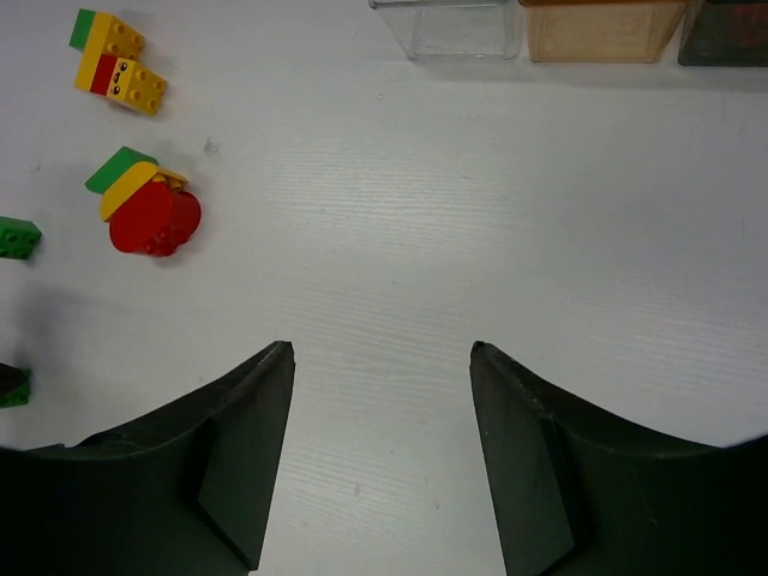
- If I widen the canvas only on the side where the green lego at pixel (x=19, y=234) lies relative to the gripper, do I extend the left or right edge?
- left
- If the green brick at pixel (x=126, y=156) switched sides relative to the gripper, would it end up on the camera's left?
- no
